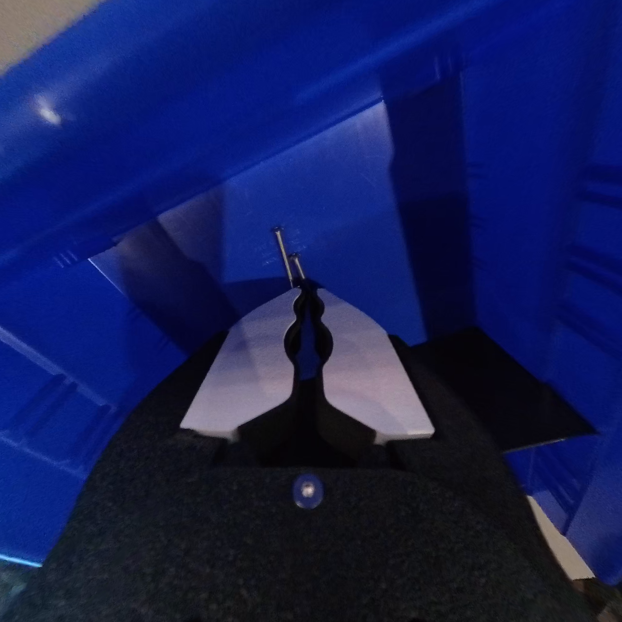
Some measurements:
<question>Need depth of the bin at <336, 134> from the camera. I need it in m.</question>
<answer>0.106 metres</answer>
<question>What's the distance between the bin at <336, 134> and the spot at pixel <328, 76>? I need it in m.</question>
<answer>0.076 metres</answer>
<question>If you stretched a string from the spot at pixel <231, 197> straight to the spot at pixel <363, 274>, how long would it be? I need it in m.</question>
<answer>0.076 metres</answer>
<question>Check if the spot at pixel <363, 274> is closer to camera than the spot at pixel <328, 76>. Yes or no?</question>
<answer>no</answer>
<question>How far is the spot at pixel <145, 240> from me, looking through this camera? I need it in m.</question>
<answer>0.128 metres</answer>
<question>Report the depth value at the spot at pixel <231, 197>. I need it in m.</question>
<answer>0.118 metres</answer>
